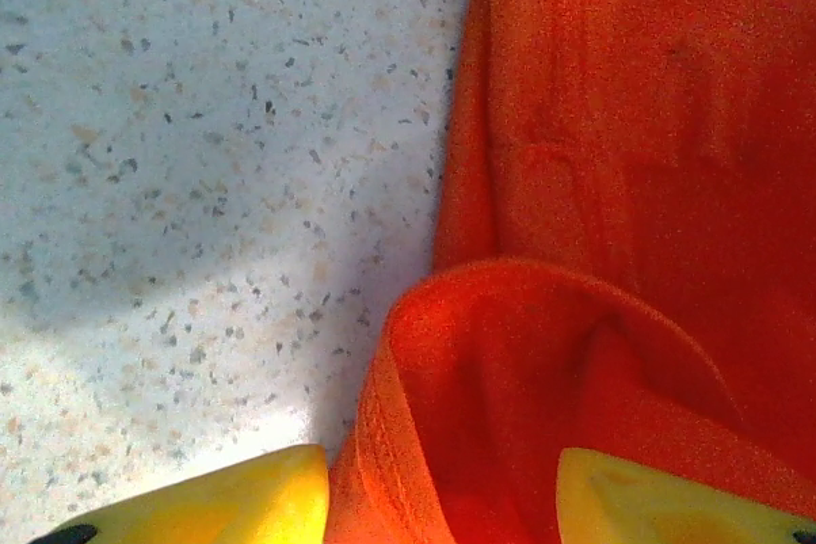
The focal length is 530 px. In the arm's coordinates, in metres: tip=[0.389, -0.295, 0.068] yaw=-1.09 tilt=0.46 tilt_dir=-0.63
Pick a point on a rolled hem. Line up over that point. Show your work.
Rolled hem: at (408, 365)
Spot straight below the gripper: (359, 361)
Gap right in the picture ≈ 0.007 m
Gap up in the picture ≈ 0.005 m
Picture right, in the arm's axes = (cos(yaw), sin(yaw)) = (cos(-1.09), sin(-1.09)) = (0.462, -0.887)
Picture up, in the arm's axes = (-sin(yaw), cos(yaw)) = (0.887, 0.462)
Move = gap right × picture right + gap up × picture up = 0.007 × (0.462, -0.887) + 0.005 × (0.887, 0.462) = (0.008, -0.004) m
New position = tip + move = (0.389, -0.295) + (0.008, -0.004) = (0.397, -0.299) m
Length of the move = √(0.008² + (-0.004)²) = 0.009 m
Lined up before moving (within 0.02 m)? 0.009 < 0.02, so yes
